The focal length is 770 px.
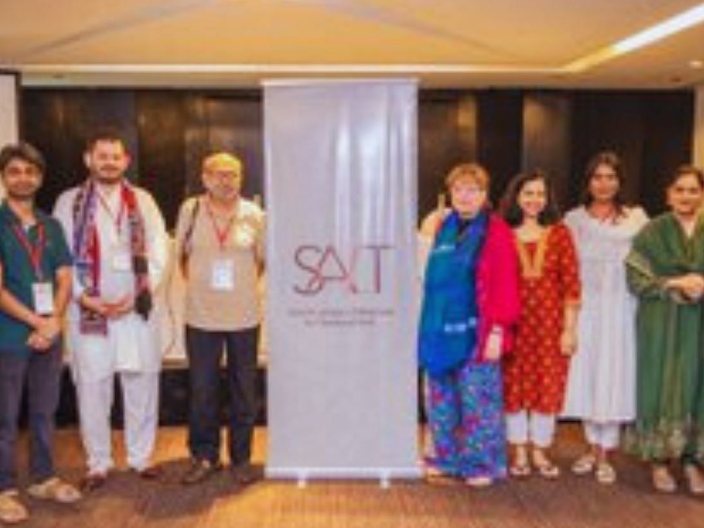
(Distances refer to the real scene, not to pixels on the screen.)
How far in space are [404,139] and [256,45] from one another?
108 inches

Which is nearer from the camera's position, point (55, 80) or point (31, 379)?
point (31, 379)

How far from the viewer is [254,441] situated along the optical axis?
4242 mm

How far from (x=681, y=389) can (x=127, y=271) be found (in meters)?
2.51

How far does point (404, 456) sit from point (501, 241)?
1095 millimetres

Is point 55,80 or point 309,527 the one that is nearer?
point 309,527

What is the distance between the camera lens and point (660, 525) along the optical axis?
318 cm

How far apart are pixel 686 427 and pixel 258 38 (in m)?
3.79

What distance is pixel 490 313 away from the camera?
3394mm

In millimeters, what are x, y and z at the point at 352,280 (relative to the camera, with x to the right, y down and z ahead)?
(1, 73, 3506)

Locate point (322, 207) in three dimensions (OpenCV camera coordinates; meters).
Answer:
(-0.13, -0.26, 3.49)

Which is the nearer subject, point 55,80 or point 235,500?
point 235,500

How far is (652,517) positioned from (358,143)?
204cm

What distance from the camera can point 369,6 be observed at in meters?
4.51

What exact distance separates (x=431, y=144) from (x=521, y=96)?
110 cm

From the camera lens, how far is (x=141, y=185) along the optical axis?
27.2 ft

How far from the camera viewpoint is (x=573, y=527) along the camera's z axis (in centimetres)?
316

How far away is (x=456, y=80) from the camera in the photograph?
25.7ft

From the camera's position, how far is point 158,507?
132 inches

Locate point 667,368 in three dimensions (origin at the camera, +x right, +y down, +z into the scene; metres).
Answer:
(1.38, 0.46, 3.40)

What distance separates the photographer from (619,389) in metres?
3.53
